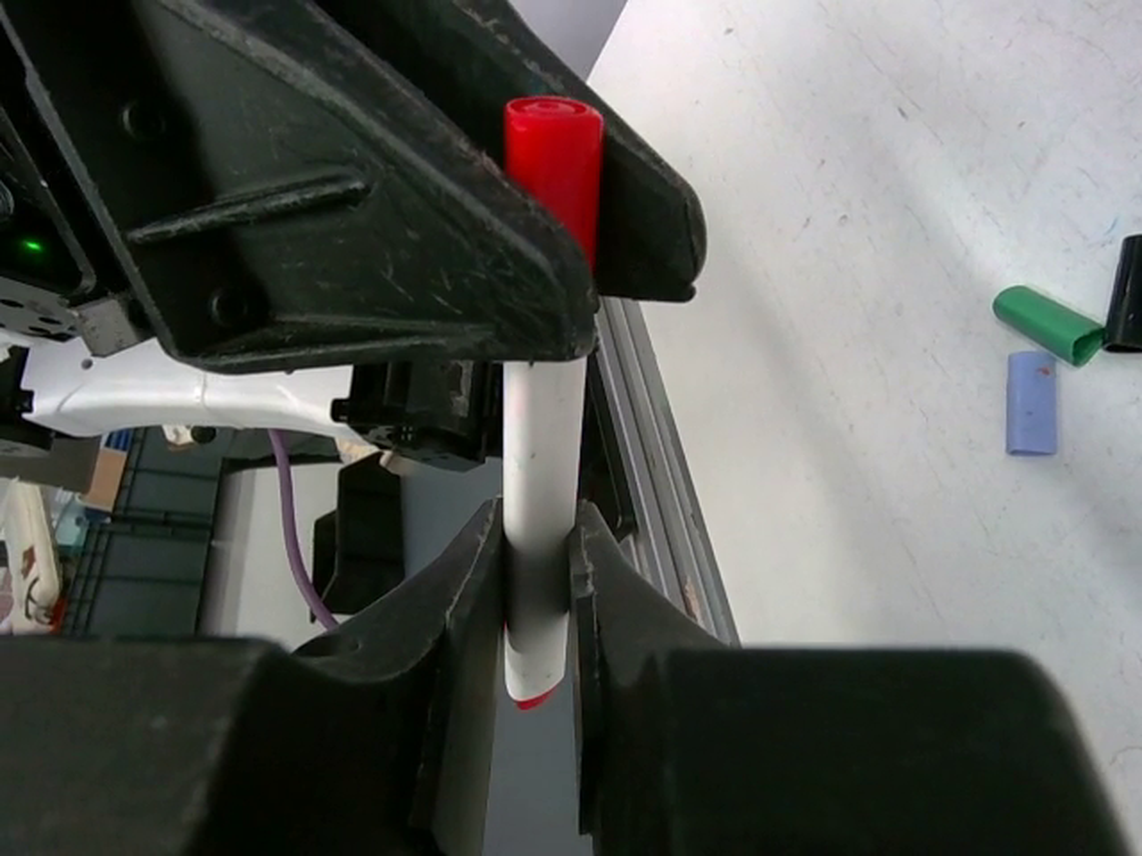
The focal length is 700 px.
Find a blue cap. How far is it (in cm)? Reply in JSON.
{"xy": [1032, 370], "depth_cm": 20.5}
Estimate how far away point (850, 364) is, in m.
0.278
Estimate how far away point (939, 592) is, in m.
0.229
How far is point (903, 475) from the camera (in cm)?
24.8
